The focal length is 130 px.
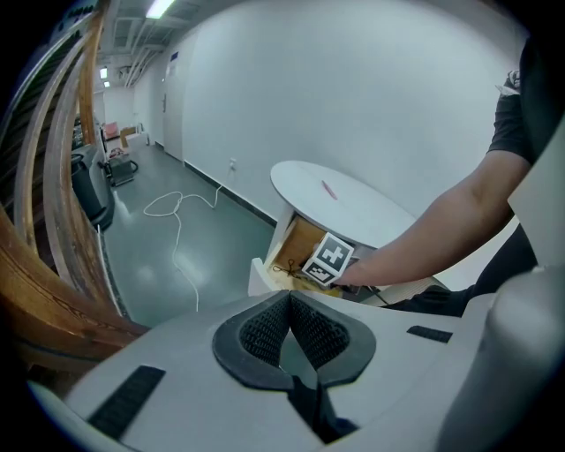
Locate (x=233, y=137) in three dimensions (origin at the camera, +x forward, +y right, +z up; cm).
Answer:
(107.2, -49.2, 82.5)

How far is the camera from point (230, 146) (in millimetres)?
1139

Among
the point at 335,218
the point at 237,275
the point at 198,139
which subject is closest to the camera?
the point at 335,218

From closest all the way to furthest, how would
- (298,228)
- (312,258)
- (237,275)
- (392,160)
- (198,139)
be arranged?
(312,258) → (298,228) → (392,160) → (237,275) → (198,139)

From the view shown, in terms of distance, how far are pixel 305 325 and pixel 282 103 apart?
113.0 centimetres

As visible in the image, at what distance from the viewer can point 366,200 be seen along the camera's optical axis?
1.721 ft

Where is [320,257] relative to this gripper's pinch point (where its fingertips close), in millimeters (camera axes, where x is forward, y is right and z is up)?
(130, 57, -7)

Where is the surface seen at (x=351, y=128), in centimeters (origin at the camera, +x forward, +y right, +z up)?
(63.4, 38.3, 56.6)

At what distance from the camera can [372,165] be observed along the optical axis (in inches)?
26.63

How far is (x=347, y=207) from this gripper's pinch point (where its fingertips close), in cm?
36.8

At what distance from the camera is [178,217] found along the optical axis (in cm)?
106.7

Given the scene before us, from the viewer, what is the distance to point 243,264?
38.36 inches

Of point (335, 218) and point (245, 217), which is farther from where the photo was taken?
point (245, 217)

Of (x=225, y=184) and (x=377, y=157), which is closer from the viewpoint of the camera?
(x=377, y=157)

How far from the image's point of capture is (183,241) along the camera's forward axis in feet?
3.044

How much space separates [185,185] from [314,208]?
1781 millimetres

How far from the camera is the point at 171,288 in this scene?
667 mm

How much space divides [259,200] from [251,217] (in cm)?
19.9

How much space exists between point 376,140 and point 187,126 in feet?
7.068

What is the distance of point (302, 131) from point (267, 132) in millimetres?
296

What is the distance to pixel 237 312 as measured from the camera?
66mm

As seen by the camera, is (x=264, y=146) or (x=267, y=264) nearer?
(x=267, y=264)

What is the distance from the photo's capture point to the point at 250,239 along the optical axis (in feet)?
3.804

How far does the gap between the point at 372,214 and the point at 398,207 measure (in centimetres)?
41.3

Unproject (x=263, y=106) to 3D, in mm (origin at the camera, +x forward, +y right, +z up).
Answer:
(803, -170, 897)

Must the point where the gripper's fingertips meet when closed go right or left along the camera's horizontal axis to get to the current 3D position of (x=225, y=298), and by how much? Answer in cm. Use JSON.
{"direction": "left", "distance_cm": 39.9}

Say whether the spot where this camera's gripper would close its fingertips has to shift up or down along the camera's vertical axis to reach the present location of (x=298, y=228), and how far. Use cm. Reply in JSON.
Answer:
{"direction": "up", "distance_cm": 4.1}
